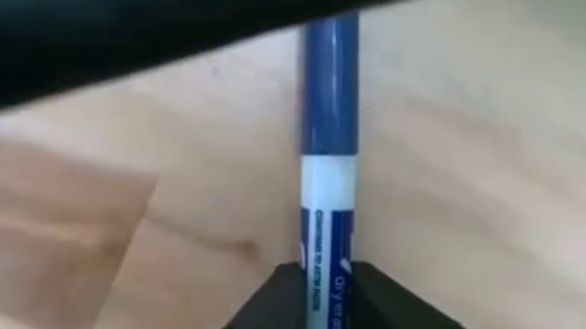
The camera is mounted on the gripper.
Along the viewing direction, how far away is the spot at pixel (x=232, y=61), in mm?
About 105 mm from the camera.
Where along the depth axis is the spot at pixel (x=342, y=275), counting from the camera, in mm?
98 mm from the camera.
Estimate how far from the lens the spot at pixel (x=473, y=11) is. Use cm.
Estimated at 11.0 cm.
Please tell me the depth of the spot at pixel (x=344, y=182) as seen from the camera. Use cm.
Roughly 9.9 cm from the viewpoint.
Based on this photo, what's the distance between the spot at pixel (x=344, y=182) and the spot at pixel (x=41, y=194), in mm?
63 mm or so.
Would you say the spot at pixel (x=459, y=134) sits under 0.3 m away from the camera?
yes
